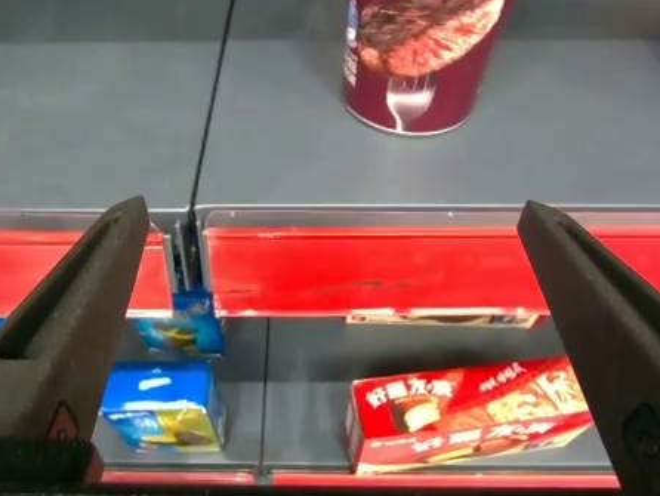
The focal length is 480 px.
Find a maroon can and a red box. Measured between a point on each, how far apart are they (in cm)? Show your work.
Maroon can: at (428, 8), depth: about 18.1 cm
Red box: at (444, 416), depth: about 43.7 cm
Difference in the image plane: about 26.7 cm
Depth difference = 43.7 - 18.1 = 25.6 cm
Total distance = sqrt(difference in the image plane^2 + depth difference^2) = sqrt(26.7^2 + 25.6^2) = 37.0 cm
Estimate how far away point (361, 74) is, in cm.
21.7
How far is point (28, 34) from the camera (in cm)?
28.7
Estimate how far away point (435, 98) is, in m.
0.21
